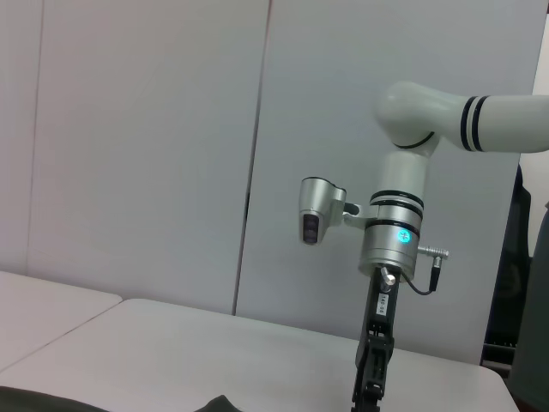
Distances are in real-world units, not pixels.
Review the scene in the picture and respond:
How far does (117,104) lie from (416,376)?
607 millimetres

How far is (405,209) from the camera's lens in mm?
521

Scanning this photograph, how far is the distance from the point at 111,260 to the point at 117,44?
13.85 inches

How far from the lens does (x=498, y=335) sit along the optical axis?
2.23m

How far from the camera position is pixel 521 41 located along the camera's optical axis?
0.72m

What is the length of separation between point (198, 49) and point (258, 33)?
9.7cm

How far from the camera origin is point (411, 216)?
52.0 centimetres

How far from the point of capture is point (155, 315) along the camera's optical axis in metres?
0.80

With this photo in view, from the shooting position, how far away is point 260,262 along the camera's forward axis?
0.83 m

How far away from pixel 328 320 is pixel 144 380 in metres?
0.32

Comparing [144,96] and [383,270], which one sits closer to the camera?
[383,270]

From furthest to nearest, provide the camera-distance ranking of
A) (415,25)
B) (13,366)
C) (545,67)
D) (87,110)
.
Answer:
(545,67) → (87,110) → (415,25) → (13,366)

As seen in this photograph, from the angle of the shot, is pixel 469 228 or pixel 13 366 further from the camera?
pixel 469 228

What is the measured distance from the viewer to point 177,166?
0.84 metres

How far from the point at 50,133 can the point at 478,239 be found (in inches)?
27.49

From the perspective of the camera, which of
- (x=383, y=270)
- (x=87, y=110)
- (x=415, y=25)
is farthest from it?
(x=87, y=110)

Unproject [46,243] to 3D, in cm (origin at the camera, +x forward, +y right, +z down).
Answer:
(90.2, -38.0, 5.9)

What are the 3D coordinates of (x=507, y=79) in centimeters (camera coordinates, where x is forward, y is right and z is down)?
(72.6, 32.8, -17.8)

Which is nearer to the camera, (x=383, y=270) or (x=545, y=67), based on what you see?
(x=383, y=270)

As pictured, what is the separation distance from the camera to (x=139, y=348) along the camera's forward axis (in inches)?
26.76

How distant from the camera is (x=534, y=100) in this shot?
1.579 feet

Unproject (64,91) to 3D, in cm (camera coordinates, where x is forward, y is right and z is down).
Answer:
(86.2, -33.3, -19.2)
